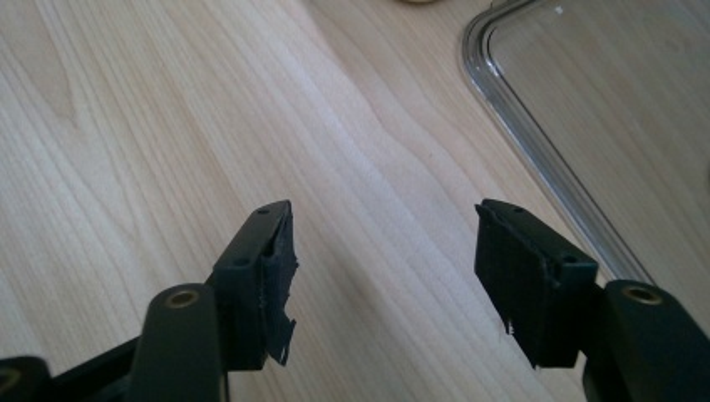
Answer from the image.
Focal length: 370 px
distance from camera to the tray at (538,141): 18 cm
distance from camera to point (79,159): 13 cm
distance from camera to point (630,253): 17 cm
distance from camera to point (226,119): 15 cm
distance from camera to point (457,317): 15 cm
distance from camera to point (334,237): 15 cm
